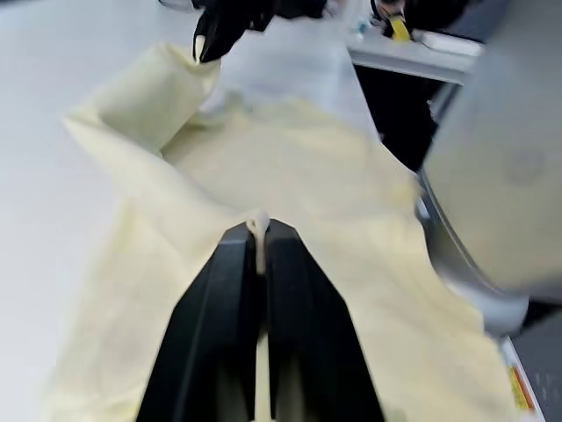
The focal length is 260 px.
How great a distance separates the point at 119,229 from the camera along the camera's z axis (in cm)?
18.1

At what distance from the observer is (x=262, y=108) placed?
1.082 ft

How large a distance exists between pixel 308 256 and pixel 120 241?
15.2cm

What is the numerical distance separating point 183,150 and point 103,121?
7.3cm

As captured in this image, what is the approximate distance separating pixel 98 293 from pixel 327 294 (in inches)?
5.71

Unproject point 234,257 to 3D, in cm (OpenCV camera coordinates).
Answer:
(-1.2, 0.9, 6.9)

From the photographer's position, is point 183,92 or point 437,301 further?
point 183,92

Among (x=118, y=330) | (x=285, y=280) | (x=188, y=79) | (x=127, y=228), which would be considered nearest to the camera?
(x=285, y=280)

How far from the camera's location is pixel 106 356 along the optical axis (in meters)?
0.124

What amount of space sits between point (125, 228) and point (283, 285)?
16.0cm

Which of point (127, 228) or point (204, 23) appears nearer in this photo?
point (127, 228)

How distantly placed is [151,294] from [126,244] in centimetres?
4.7

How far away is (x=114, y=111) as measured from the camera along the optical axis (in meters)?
0.200

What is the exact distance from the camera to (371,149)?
0.281 meters

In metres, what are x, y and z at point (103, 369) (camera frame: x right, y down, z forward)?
(-0.081, 0.067, 0.121)

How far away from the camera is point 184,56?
24.9 centimetres

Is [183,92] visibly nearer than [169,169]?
No

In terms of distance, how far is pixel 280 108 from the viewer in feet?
1.093

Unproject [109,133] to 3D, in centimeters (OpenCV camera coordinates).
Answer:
(-11.3, -5.9, 17.6)

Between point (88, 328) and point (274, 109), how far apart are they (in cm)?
28.9

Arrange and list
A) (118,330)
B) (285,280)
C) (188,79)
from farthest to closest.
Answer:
1. (188,79)
2. (118,330)
3. (285,280)

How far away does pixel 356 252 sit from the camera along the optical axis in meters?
0.187

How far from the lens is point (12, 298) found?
0.141 meters
